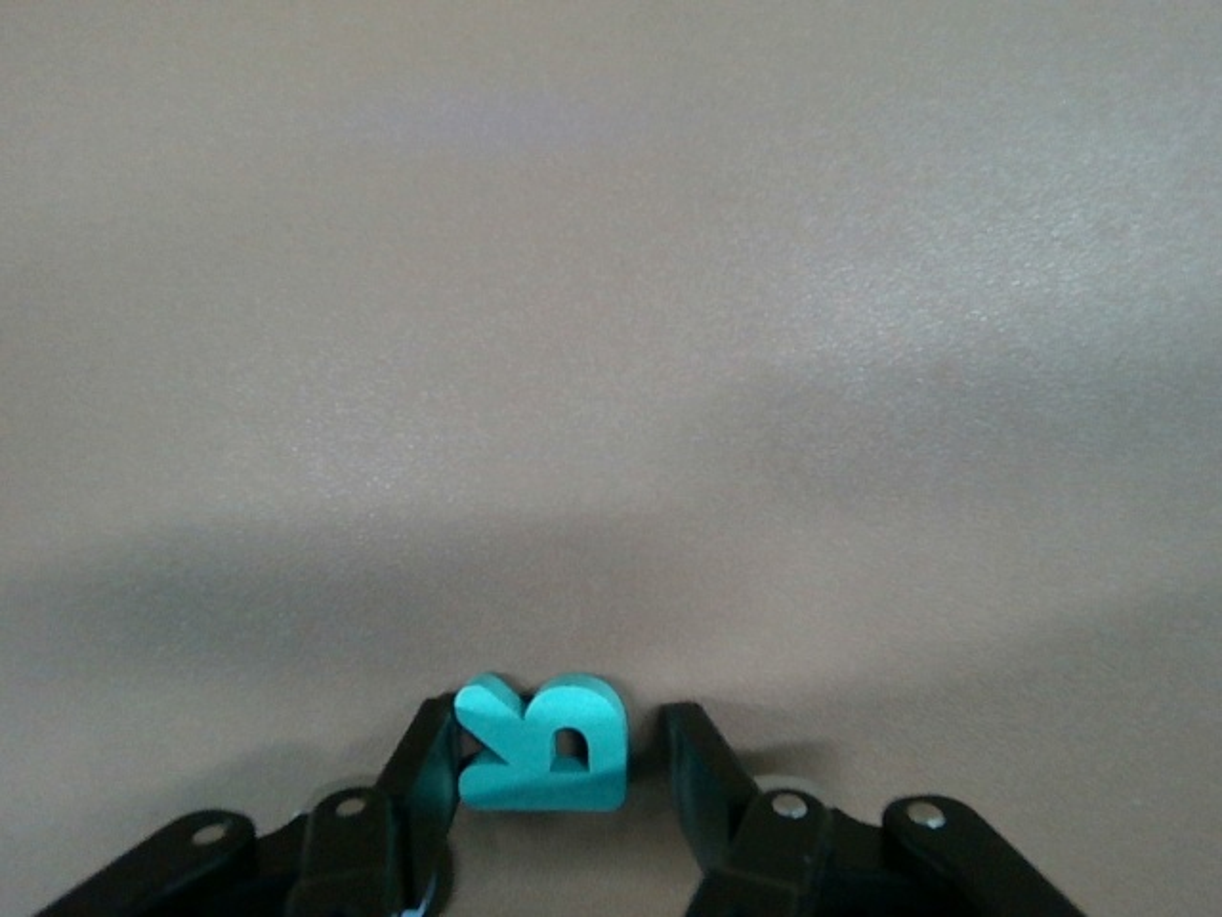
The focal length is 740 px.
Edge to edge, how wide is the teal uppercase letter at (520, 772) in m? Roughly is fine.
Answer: about 0.03 m
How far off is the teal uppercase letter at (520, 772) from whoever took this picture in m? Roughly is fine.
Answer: about 0.15 m
